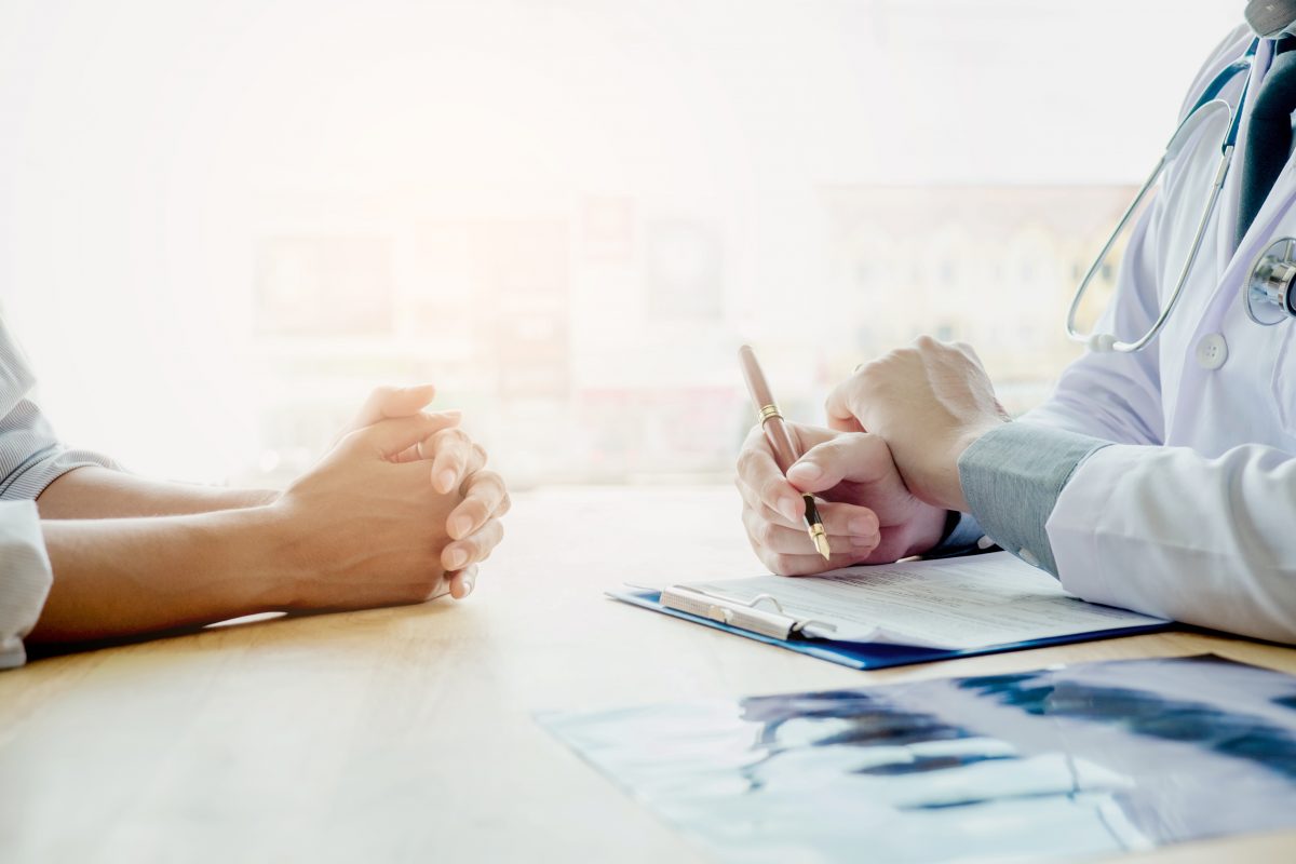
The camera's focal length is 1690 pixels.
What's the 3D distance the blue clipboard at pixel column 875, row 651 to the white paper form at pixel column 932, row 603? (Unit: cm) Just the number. 11.5
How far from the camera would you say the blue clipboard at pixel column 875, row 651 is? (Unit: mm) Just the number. 801
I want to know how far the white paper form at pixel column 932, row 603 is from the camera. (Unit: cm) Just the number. 90.6
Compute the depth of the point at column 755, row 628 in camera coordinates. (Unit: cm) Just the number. 85.0
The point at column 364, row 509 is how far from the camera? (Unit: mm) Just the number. 968
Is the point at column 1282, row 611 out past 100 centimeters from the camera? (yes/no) No
